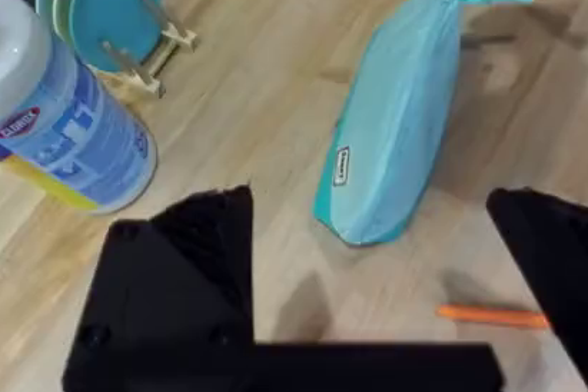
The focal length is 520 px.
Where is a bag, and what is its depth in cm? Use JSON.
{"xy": [401, 113], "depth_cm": 38.6}
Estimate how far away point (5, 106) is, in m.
0.35
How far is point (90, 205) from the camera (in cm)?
49.2
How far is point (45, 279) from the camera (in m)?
0.51
